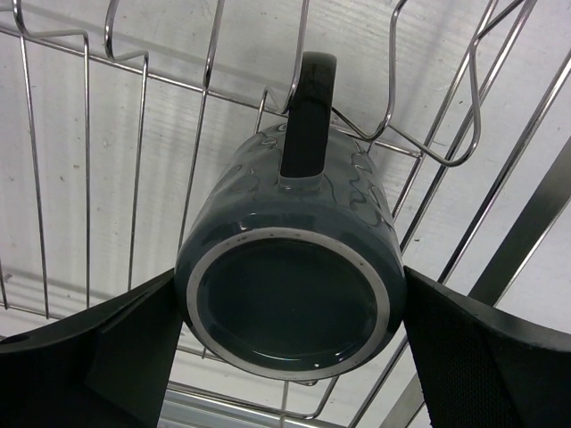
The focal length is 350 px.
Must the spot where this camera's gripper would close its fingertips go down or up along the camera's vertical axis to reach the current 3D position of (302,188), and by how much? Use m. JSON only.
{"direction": "up", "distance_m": 0.027}

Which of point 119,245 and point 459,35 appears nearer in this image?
point 459,35

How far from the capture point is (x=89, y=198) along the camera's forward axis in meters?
0.238

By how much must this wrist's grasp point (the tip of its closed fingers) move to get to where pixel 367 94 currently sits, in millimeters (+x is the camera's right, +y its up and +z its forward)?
(43, 88, 46)

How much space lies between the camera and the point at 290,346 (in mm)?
128

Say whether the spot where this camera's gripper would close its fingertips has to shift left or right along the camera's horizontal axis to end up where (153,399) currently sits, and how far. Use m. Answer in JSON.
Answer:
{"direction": "left", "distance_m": 0.044}

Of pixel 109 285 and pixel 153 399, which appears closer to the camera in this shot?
pixel 153 399

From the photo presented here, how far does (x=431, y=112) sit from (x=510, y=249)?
109mm

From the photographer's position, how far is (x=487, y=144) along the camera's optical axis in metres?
0.202

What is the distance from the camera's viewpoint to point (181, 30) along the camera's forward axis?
0.614 ft

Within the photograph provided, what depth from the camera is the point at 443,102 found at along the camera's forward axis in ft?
0.635

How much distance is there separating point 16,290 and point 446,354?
326mm

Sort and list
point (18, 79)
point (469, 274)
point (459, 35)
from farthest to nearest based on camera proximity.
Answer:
point (469, 274)
point (18, 79)
point (459, 35)

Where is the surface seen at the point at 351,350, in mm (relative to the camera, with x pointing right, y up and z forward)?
(21, -47, 126)

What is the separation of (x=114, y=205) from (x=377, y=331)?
0.651 feet

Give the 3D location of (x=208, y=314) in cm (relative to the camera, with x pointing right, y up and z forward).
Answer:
(-2.9, -3.3, 12.1)

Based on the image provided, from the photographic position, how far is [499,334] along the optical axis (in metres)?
0.076

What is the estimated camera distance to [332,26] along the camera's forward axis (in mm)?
181

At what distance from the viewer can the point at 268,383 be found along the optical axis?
31.3cm

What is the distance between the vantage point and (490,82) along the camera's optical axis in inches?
7.39

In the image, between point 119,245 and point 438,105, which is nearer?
point 438,105

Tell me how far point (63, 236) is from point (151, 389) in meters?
0.193

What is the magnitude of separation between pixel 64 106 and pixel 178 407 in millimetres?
279

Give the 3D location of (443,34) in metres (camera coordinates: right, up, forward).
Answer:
(0.078, 0.096, 0.179)

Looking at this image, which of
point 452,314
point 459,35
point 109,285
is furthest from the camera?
point 109,285

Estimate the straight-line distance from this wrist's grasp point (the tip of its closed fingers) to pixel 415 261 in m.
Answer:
0.127

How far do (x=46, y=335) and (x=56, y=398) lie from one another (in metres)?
0.016
